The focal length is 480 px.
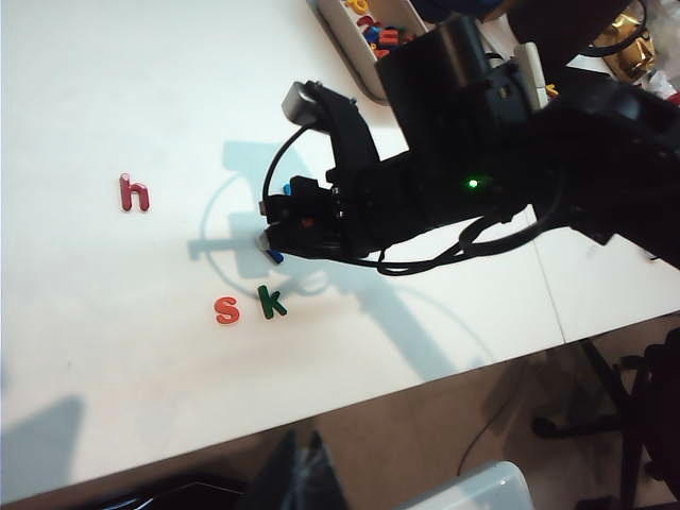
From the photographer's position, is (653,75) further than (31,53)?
Yes

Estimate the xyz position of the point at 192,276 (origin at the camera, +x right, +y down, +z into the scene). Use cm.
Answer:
(-13.6, 1.8, 42.1)

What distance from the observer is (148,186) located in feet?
1.39

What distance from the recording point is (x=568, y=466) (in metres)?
1.72

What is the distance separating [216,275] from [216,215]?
0.191 feet

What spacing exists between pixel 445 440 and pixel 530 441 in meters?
0.38

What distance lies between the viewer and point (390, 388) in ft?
1.60

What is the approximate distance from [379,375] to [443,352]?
0.296ft

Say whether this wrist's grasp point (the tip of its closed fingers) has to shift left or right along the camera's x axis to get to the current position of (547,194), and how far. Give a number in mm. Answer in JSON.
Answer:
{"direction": "right", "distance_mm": 107}

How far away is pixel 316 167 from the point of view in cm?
52.2

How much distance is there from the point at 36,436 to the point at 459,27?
376 mm

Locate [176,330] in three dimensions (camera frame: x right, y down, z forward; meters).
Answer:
(-0.143, 0.062, 0.401)

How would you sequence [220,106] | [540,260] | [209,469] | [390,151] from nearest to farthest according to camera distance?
[220,106] < [390,151] < [540,260] < [209,469]

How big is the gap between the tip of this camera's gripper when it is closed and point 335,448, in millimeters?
1301

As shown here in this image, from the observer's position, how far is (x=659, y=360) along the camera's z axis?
1538mm

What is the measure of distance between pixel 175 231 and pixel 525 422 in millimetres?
1582

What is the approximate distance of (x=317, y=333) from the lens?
465 millimetres

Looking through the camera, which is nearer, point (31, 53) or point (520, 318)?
point (31, 53)

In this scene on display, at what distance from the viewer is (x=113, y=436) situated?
35.8 centimetres

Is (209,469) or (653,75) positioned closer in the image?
(653,75)

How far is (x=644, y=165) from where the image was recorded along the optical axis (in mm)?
208

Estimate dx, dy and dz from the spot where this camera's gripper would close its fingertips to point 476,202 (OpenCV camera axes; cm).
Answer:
(8.2, -6.9, 18.2)

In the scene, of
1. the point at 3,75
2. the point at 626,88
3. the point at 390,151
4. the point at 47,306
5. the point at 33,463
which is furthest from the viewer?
the point at 390,151

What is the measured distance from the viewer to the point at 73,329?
0.36m

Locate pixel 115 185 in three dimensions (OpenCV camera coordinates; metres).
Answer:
(-0.198, -0.060, 0.410)

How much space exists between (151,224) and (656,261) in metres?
0.80

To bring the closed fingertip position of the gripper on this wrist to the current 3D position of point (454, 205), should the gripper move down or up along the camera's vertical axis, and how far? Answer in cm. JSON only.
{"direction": "up", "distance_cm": 6.8}
